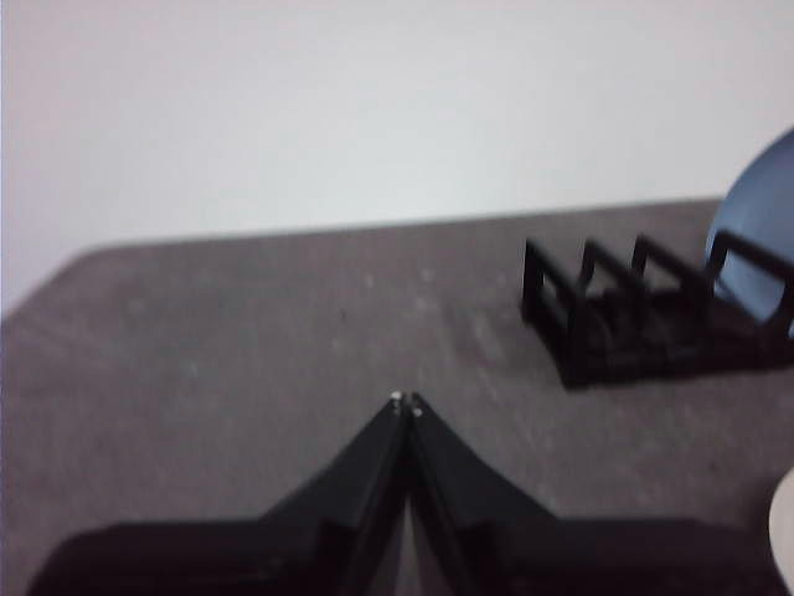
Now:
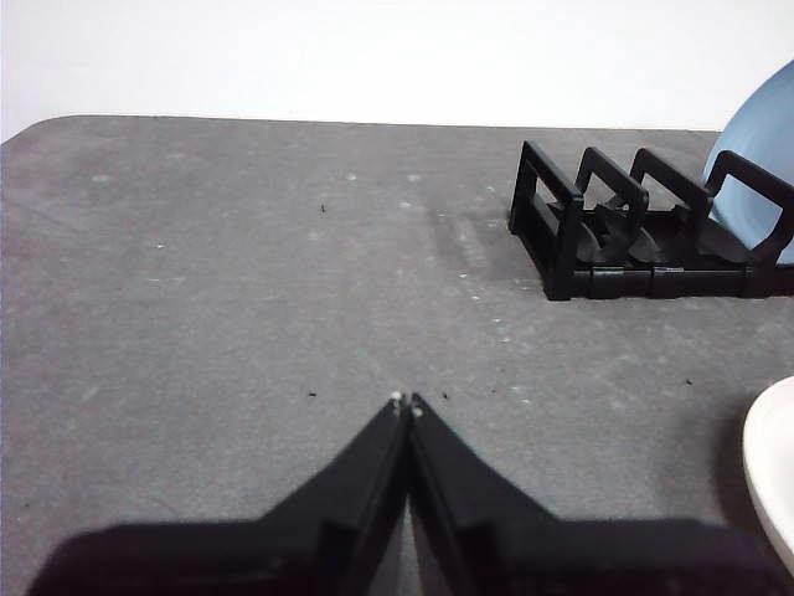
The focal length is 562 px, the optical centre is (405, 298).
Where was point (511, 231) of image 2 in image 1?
[525, 321]
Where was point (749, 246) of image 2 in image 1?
[760, 319]
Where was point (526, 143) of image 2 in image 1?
[529, 240]
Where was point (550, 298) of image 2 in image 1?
[568, 388]
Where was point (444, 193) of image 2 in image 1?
[457, 288]
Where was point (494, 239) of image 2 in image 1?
[508, 330]
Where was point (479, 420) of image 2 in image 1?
hidden
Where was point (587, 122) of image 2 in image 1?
[590, 203]
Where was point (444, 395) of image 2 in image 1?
hidden
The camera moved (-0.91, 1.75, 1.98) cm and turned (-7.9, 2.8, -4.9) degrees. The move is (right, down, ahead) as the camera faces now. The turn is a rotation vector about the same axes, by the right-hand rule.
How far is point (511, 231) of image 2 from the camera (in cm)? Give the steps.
In image 1: (525, 321)
Lens distortion: small
Corrected for the turn = (525, 321) rotated by (7.9, -2.8, 4.9) degrees = (498, 253)
Shift in y = 253 - 231 = 22 px
Pixels from centre = 253 - 298 = -45 px
Depth = (focal length · move down - pixels from centre · move ahead) / shift = (562 · 1.75 - (-45) · 1.98) / 22 = (983.5 - (-89.1)) / 22 = 1072.6 / 22 = 48.8 cm
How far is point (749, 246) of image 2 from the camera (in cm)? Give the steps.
In image 1: (760, 319)
Lens distortion: small
Corrected for the turn = (760, 319) rotated by (7.9, -2.8, 4.9) degrees = (723, 270)
Shift in x = 723 - 749 = -26 px
Pixels from centre = 723 - 405 = 318 px
Depth = (focal length · move right - pixels from centre · move ahead) / shift = (562 · (-0.91) - 318 · 1.98) / (-26) = (-511.42 - 629.64) / (-26) = -1141.06 / (-26) = 43.9 cm
